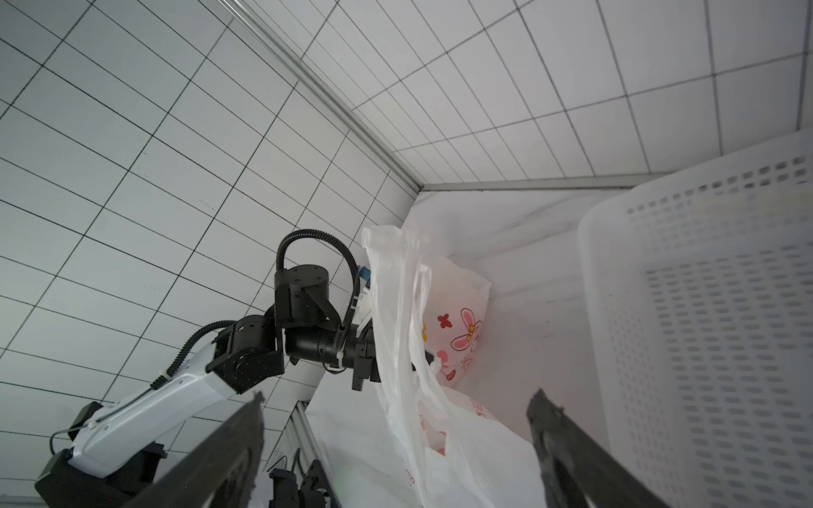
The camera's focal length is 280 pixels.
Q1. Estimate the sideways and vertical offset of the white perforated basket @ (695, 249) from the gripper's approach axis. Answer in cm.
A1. right by 35.9 cm; down by 6.0 cm

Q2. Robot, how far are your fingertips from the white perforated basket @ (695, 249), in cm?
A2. 44.0 cm

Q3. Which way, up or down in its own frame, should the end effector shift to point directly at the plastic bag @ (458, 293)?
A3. down

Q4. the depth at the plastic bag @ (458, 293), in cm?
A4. 48.7 cm

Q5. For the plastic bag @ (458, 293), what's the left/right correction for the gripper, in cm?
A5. right by 10.6 cm

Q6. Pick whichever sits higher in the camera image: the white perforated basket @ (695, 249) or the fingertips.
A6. the white perforated basket @ (695, 249)

